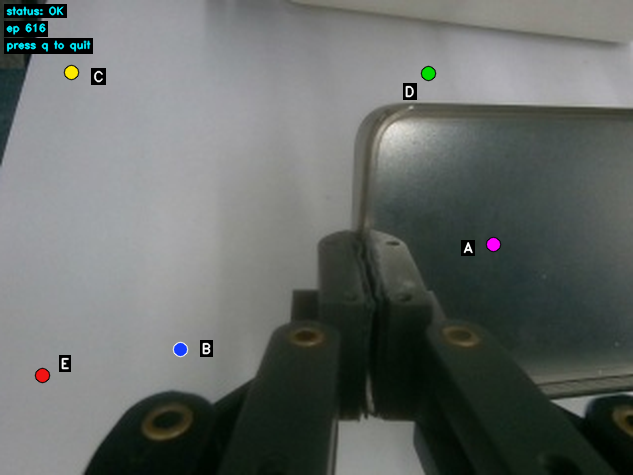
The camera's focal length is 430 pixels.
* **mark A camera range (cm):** 10.2
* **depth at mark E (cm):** 15.6
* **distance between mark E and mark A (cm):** 15.9
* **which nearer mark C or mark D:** mark C
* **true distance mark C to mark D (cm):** 19.2
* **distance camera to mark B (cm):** 16.8
